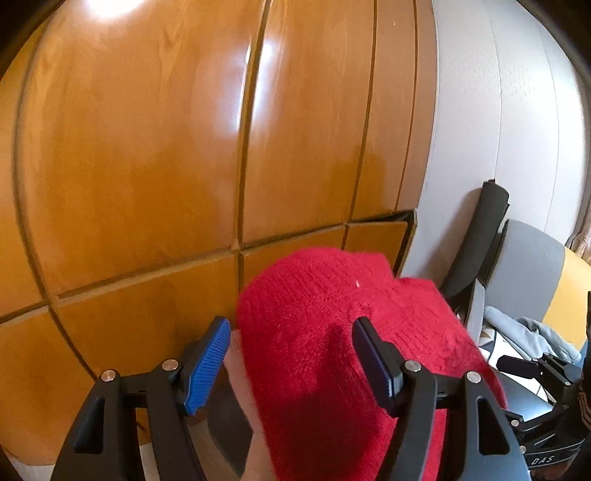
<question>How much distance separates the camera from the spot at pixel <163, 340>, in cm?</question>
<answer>39.5 centimetres</answer>
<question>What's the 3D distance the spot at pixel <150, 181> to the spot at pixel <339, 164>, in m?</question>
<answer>0.451 metres</answer>
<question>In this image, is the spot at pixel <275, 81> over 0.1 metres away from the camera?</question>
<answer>yep</answer>
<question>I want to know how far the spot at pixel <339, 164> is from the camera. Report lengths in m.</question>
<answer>0.550 metres</answer>
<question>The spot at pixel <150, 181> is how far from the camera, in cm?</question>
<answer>27.7 centimetres</answer>
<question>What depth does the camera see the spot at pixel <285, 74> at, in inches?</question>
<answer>13.2 inches</answer>
